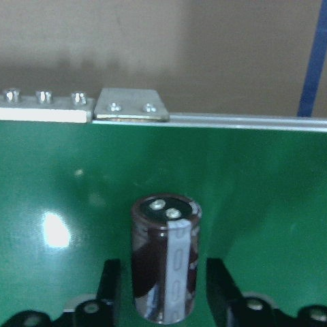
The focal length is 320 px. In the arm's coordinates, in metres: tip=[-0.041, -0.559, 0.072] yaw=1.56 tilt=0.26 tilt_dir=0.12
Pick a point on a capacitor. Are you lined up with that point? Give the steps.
Capacitor: at (166, 266)
Spot straight below the gripper: (162, 277)
Offset right in the picture ≈ -0.002 m
Offset up in the picture ≈ 0.027 m
Picture right, in the arm's axes = (cos(yaw), sin(yaw)) = (cos(1.56), sin(1.56)) = (0.011, 1.000)
Picture up, in the arm's axes = (-sin(yaw), cos(yaw)) = (-1.000, 0.011)
Move = offset right × picture right + offset up × picture up = -0.002 × (0.011, 1.000) + 0.027 × (-1.000, 0.011) = (-0.027, -0.002) m
New position = tip + move = (-0.041, -0.559) + (-0.027, -0.002) = (-0.068, -0.561) m
Distance to move = √((-0.027)² + (-0.002)²) = 0.027 m
Lined up (within 0.02 m)? 0.027 ≥ 0.02, so no
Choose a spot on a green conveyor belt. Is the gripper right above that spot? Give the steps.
Green conveyor belt: at (272, 191)
Spot straight below the gripper: (162, 277)
Offset right in the picture ≈ 0.054 m
Offset up in the picture ≈ 0.044 m
Picture right, in the arm's axes = (cos(yaw), sin(yaw)) = (cos(1.56), sin(1.56)) = (0.011, 1.000)
Picture up, in the arm's axes = (-sin(yaw), cos(yaw)) = (-1.000, 0.011)
Move = offset right × picture right + offset up × picture up = 0.054 × (0.011, 1.000) + 0.044 × (-1.000, 0.011) = (-0.043, 0.054) m
New position = tip + move = (-0.041, -0.559) + (-0.043, 0.054) = (-0.084, -0.505) m
Distance to move = √((-0.043)² + 0.054²) = 0.069 m
Lined up (within 0.02 m)? 0.069 ≥ 0.02, so no
